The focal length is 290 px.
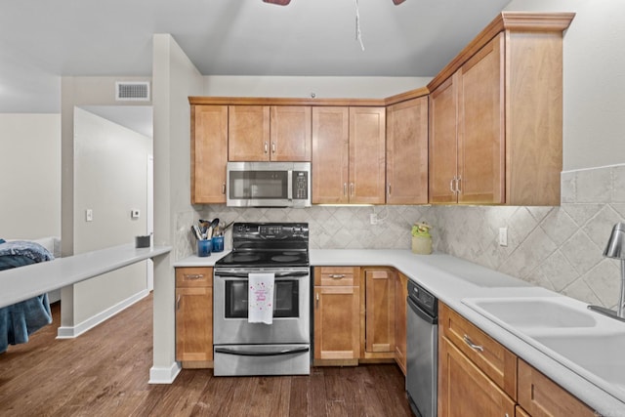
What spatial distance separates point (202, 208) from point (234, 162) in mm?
657

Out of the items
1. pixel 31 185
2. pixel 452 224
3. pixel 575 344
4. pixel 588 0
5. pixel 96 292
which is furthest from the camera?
pixel 31 185

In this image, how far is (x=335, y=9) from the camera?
2.00 metres

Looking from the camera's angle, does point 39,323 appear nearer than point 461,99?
No

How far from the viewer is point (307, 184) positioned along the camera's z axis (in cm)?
273

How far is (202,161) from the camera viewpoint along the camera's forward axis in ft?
8.99

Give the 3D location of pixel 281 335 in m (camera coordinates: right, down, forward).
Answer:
(-0.25, 1.03, 2.38)

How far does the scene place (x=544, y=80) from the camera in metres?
1.53

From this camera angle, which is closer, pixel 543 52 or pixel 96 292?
pixel 543 52

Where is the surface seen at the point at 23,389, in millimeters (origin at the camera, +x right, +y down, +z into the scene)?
(-2203, 1379, 2234)

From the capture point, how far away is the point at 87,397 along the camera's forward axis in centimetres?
213

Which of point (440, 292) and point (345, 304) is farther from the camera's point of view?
point (345, 304)

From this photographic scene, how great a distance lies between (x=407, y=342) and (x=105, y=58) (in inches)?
139

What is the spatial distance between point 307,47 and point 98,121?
2.72m

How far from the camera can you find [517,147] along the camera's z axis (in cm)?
151

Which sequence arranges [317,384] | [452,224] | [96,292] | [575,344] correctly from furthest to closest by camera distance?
1. [96,292]
2. [452,224]
3. [317,384]
4. [575,344]

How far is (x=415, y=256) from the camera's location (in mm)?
2705

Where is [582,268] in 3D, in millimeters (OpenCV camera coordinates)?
(1304, 288, 1413)

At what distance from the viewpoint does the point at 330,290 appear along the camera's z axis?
2.45m

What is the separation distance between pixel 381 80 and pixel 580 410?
3.00 metres

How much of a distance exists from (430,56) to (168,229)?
8.92ft

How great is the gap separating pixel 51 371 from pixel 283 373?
1967 millimetres

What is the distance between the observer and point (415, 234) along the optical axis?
285cm
